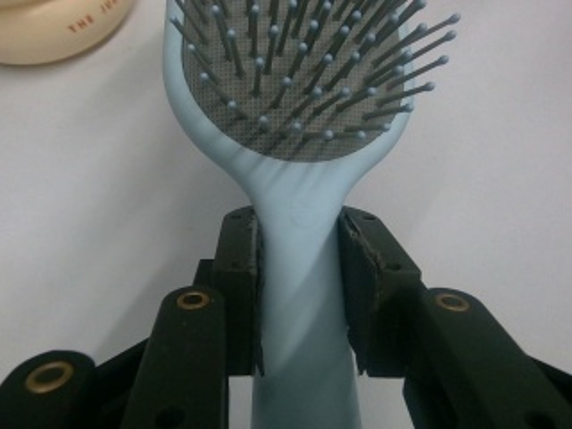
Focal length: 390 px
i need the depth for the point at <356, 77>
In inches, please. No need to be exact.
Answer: roughly 3 inches
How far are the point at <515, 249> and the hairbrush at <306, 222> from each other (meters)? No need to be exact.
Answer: roughly 0.13 meters
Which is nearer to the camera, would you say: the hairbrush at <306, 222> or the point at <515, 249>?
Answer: the hairbrush at <306, 222>
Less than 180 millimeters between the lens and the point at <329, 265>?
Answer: yes
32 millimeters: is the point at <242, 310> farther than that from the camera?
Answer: yes
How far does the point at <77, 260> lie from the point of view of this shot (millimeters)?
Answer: roughly 154 millimeters
